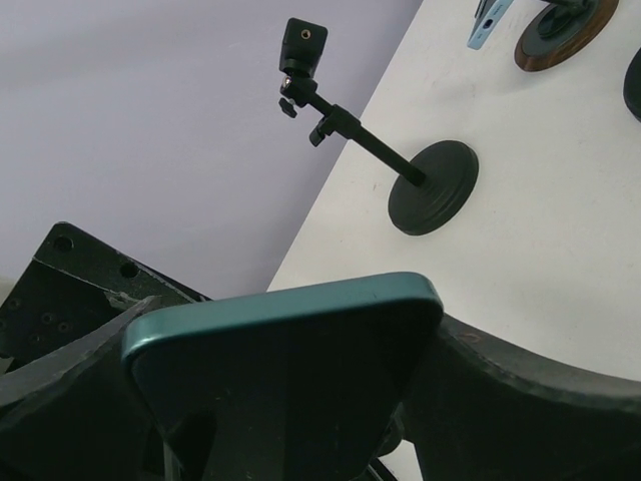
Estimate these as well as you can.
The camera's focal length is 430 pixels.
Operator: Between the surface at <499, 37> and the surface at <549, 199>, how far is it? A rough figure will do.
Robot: 11in
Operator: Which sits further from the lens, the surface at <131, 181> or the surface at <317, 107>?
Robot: the surface at <131, 181>
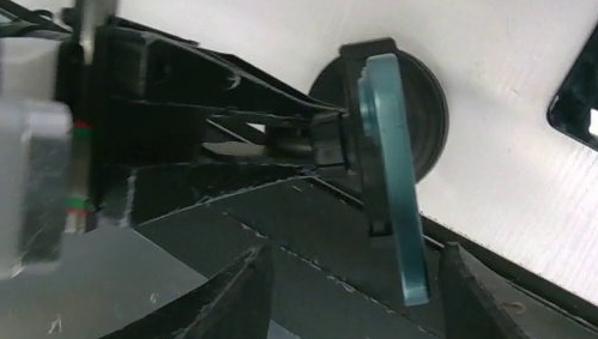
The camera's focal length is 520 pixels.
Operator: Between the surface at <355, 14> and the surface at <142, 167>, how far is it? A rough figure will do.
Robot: 10in
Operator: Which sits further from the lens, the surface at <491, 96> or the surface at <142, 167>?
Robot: the surface at <491, 96>
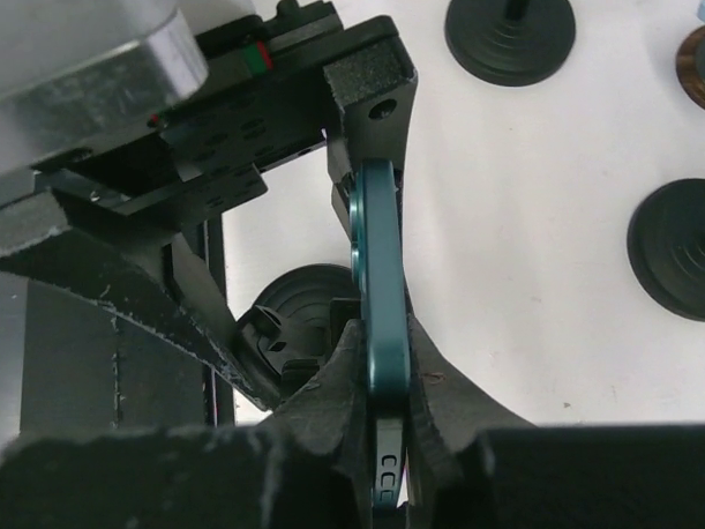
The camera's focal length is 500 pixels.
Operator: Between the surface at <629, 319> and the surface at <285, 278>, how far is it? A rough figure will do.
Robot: 10in
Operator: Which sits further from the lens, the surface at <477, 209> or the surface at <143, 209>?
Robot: the surface at <477, 209>
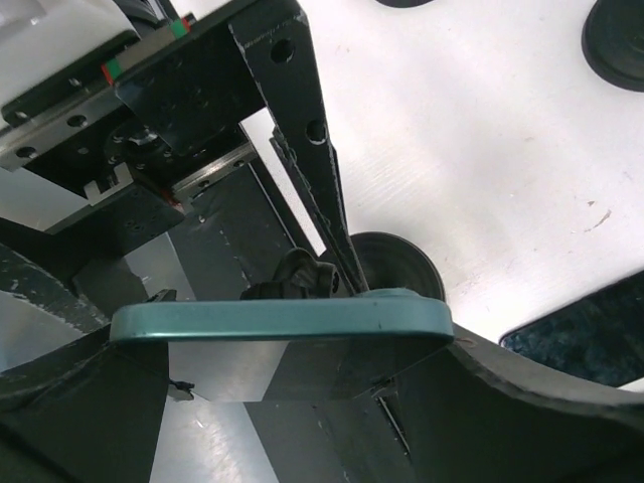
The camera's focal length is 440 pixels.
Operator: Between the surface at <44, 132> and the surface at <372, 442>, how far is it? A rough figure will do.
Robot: 15in
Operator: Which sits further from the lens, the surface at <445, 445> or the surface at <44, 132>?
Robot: the surface at <44, 132>
